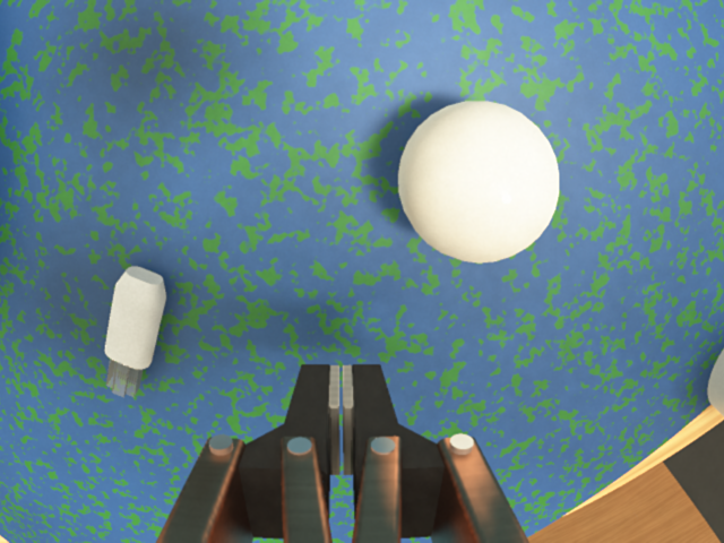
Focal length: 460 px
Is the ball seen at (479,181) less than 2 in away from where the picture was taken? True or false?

false

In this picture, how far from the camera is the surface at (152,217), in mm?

139 mm

